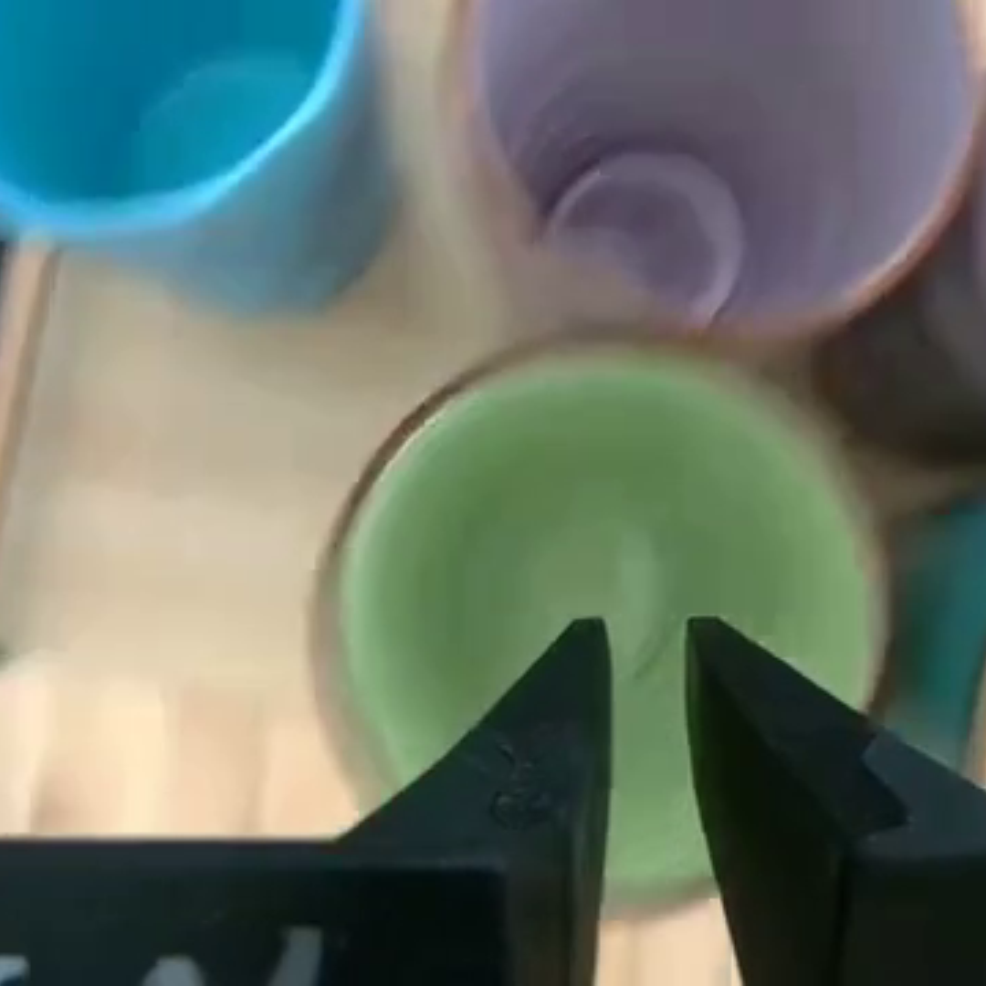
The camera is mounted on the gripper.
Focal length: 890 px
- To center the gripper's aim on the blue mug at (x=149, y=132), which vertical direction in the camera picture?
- Up
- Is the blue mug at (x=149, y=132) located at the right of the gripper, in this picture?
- No
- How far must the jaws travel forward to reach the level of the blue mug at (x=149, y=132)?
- 15.5 centimetres
